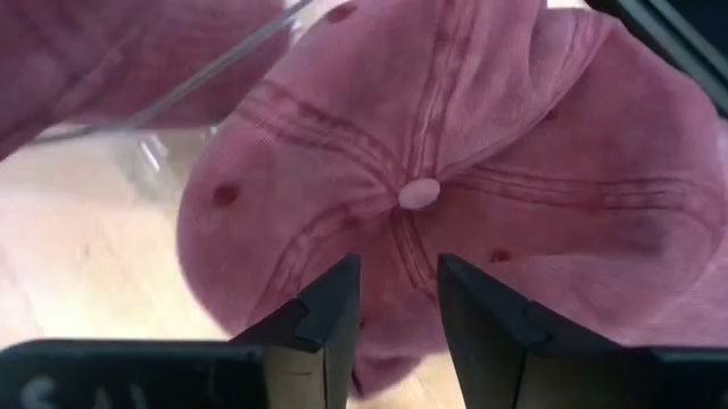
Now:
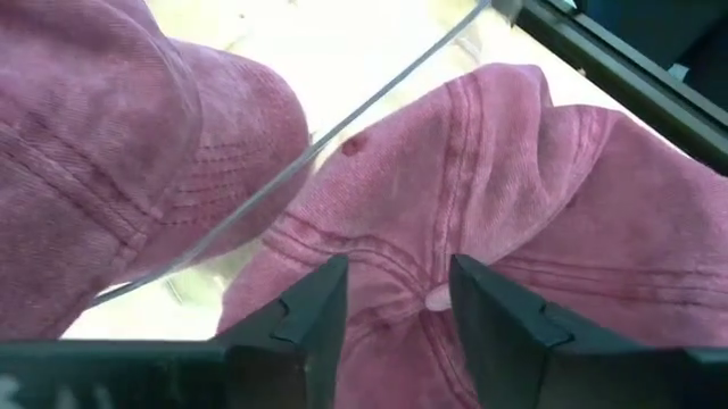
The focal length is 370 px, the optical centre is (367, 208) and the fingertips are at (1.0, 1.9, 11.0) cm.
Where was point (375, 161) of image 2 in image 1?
[362, 32]
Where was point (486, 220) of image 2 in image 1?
[469, 112]
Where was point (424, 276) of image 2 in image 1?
[400, 170]
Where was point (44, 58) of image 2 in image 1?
out of view
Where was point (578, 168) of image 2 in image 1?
[566, 73]
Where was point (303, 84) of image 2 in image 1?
out of view
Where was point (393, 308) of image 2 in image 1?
[364, 204]
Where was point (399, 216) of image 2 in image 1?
[381, 99]
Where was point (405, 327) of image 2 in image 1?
[375, 225]
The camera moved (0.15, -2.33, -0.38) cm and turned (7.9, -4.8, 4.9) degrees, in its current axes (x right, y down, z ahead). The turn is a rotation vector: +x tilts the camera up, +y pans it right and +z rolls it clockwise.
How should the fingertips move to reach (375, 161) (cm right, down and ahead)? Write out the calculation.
Match in image 1: (362, 32)
Lens distortion: small
Corrected for the turn = (362, 32) rotated by (-7.9, 4.8, -4.9) degrees = (380, 91)
Shift in y = 91 - 161 = -70 px
Pixels from centre = 91 - 208 = -117 px
Depth = (focal length · move down - pixels from centre · move ahead) / shift = (370 · (-2.33) - (-117) · (-0.38)) / (-70) = (-862.1 - 44.46) / (-70) = -906.56 / (-70) = 13.0 cm
Right of the camera = (x - centre x) · depth / focal length = (375 - 367) · 13.0 / 370 = 0.3 cm
Down from the camera = (y - centre y) · depth / focal length = (161 - 208) · 13.0 / 370 = -1.7 cm
Offset = (right, down, depth) - fingertips = (0.3, -1.7, 13.0) - (1.0, 1.9, 11.0) = (-0.7, -3.6, 2.0) cm
Would closing now pinch that exact spot? no
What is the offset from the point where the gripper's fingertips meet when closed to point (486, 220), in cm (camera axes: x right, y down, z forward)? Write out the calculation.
Match in image 1: (469, 112)
Lens distortion: small
Corrected for the turn = (469, 112) rotated by (-7.9, 4.8, -4.9) degrees = (493, 154)
Shift in y = 154 - 220 = -66 px
Pixels from centre = 154 - 208 = -54 px
Depth = (focal length · move down - pixels from centre · move ahead) / shift = (370 · (-2.33) - (-54) · (-0.38)) / (-66) = (-862.1 - 20.52) / (-66) = -882.62 / (-66) = 13.4 cm
Right of the camera = (x - centre x) · depth / focal length = (486 - 367) · 13.4 / 370 = 4.3 cm
Down from the camera = (y - centre y) · depth / focal length = (220 - 208) · 13.4 / 370 = 0.4 cm
Offset = (right, down, depth) - fingertips = (4.3, 0.4, 13.4) - (1.0, 1.9, 11.0) = (3.3, -1.5, 2.4) cm
Would closing now pinch that exact spot? no
